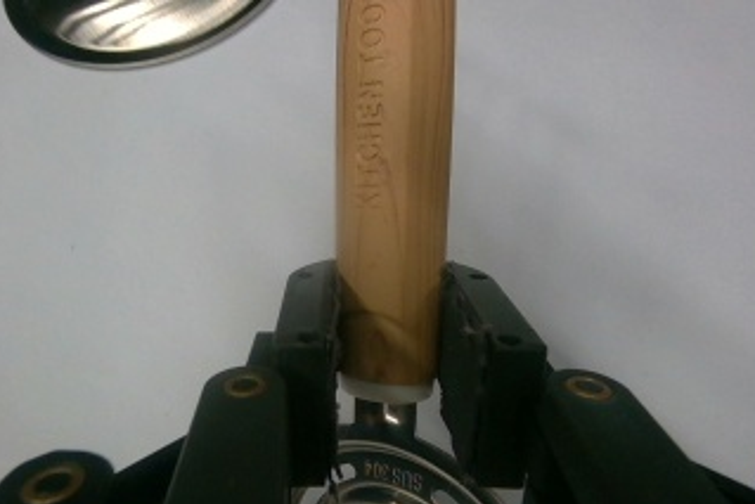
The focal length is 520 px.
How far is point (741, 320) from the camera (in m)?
0.158
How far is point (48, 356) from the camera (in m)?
0.177
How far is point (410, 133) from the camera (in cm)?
9.1
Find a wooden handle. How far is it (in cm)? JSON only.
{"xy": [396, 31], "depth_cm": 8.9}
